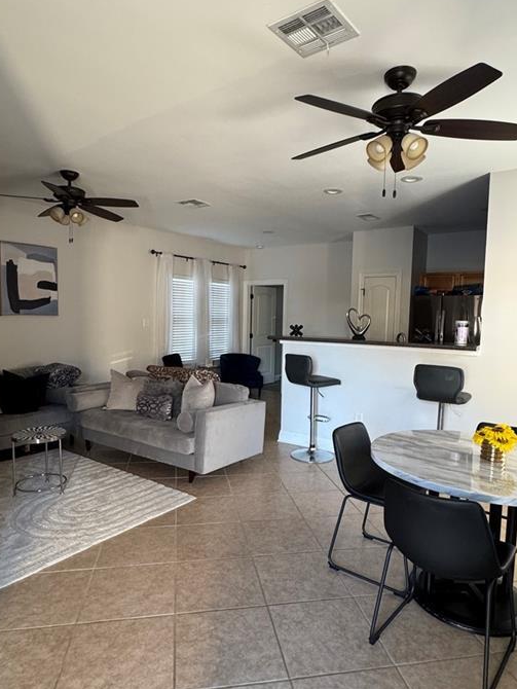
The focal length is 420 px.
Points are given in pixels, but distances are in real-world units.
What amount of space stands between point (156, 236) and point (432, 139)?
462cm

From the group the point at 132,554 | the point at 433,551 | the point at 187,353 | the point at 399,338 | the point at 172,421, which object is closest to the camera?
the point at 433,551

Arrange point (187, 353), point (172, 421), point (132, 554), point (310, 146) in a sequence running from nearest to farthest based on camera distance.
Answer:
point (132, 554)
point (310, 146)
point (172, 421)
point (187, 353)

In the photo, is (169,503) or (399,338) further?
(399,338)

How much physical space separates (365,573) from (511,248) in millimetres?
2959

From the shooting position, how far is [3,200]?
192 inches

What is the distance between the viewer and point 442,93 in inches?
75.0

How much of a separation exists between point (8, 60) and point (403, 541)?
3.09 m

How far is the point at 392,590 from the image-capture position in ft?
7.75

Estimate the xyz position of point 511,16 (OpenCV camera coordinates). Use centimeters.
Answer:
(108, -140, 183)

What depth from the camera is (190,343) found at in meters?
7.33

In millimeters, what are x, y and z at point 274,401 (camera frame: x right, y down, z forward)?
(286, 999, 7402)

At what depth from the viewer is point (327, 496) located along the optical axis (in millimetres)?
3642

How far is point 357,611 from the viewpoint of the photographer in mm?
2213

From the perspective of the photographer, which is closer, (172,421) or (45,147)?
(45,147)

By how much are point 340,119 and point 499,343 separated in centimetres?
241

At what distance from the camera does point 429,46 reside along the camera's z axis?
203cm

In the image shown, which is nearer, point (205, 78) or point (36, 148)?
point (205, 78)

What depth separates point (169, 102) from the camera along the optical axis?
2626 mm

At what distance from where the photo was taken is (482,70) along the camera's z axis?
66.3 inches

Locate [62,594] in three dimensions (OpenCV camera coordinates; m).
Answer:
(-1.07, 1.36, 2.28)

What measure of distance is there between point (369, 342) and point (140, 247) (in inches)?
154

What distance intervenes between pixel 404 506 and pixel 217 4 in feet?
7.45
